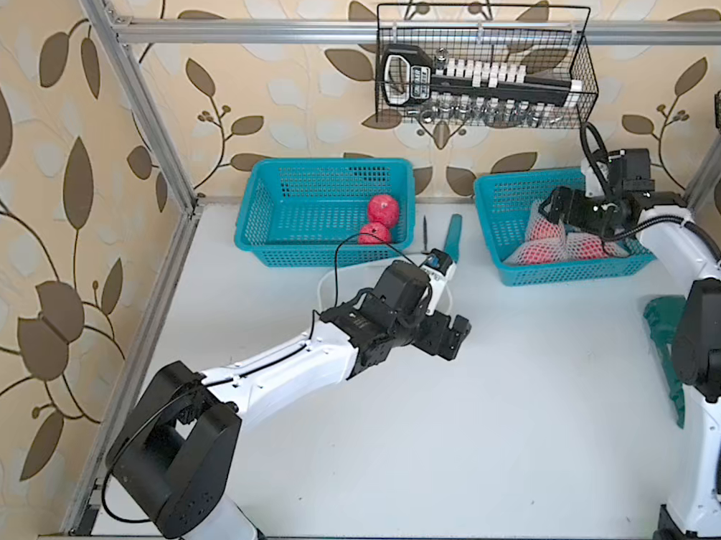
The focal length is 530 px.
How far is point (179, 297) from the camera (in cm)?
108.2
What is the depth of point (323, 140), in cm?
113.9
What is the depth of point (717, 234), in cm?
118.2
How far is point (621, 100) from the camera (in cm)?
106.2
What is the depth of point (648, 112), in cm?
108.4
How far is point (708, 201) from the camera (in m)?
1.219
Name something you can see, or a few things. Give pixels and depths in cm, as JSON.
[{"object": "back black wire basket", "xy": [467, 67], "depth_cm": 82.9}, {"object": "black white tool set", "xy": [411, 75], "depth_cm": 85.1}]
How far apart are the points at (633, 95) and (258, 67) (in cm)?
73.5
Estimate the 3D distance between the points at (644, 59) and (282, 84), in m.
0.692
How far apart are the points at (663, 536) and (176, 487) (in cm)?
59.3
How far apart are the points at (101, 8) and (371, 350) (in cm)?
76.4
